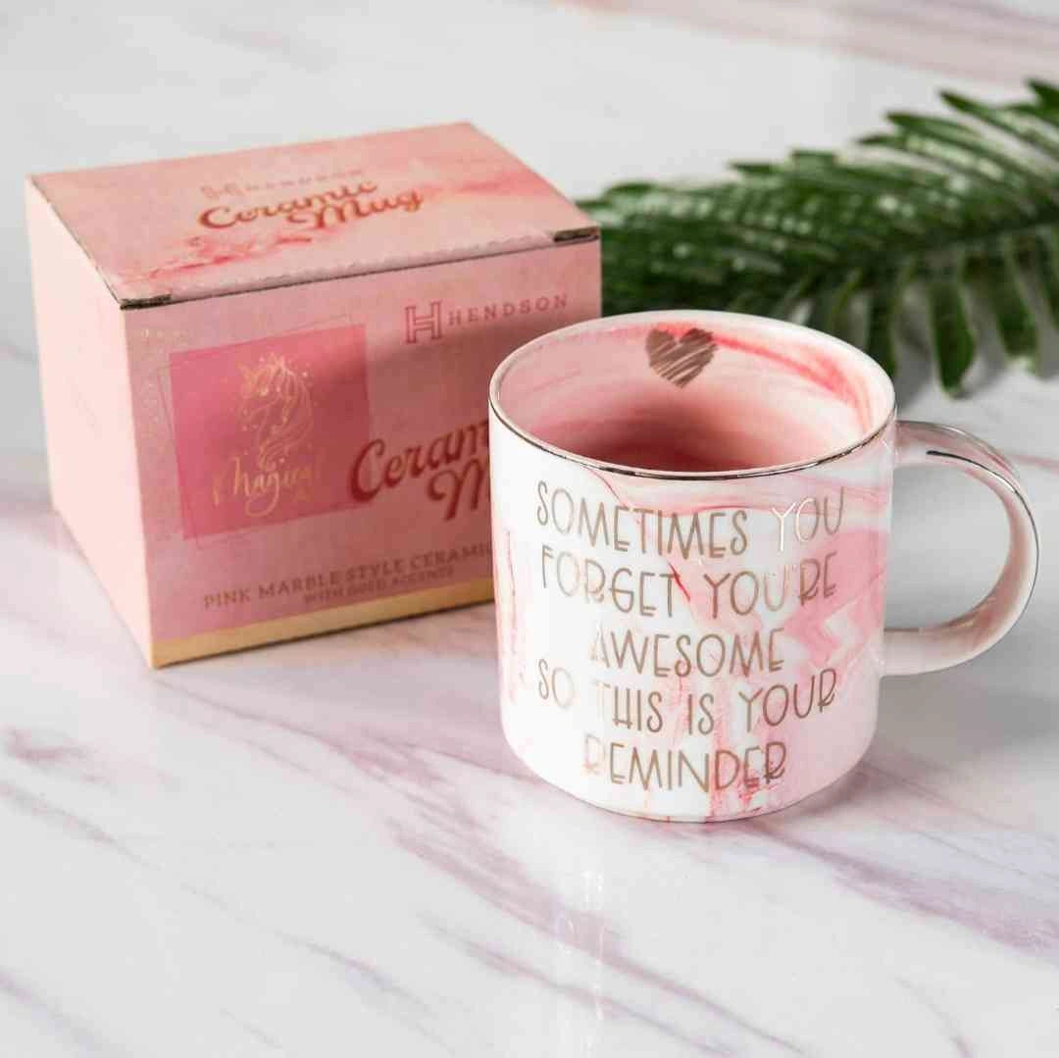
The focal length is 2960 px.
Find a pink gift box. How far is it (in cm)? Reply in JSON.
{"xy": [290, 374], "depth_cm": 69.2}
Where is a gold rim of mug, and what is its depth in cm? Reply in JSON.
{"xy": [686, 475], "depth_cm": 61.5}
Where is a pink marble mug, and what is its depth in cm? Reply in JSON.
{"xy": [710, 557], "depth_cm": 62.3}
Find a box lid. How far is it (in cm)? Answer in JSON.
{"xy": [305, 212], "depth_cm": 71.0}
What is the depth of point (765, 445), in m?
0.693
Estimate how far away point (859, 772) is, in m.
0.675
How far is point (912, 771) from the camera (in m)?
0.676
